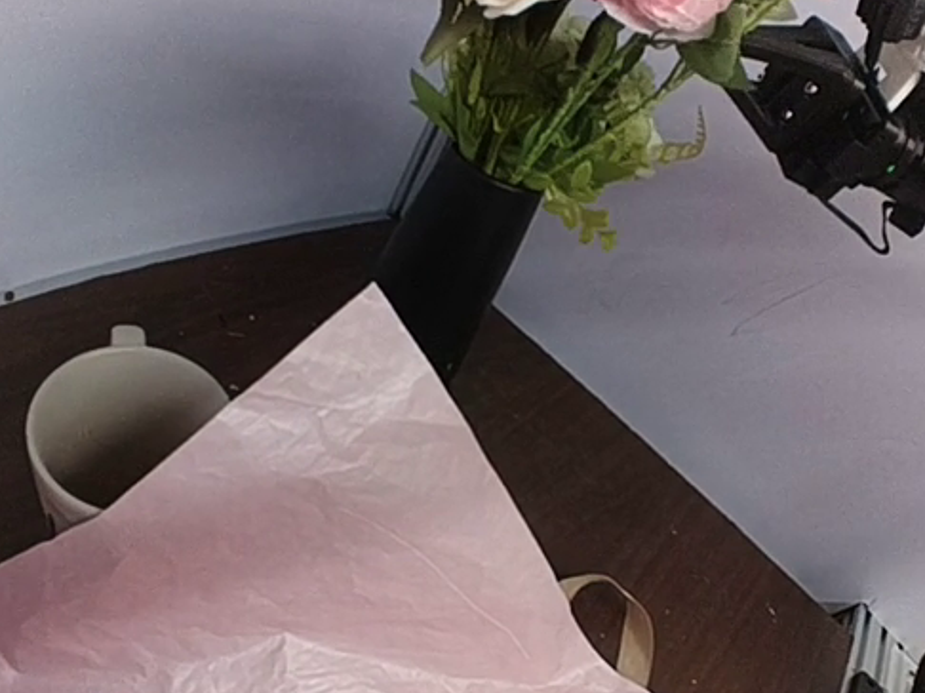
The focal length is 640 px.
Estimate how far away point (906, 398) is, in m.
0.551
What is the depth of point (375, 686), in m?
0.324
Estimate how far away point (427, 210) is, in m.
0.390
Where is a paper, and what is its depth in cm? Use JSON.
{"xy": [185, 684], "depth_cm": 27.3}
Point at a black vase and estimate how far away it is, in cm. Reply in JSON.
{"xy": [452, 248], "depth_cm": 39.4}
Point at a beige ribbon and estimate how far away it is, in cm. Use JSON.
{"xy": [634, 665], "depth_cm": 43.9}
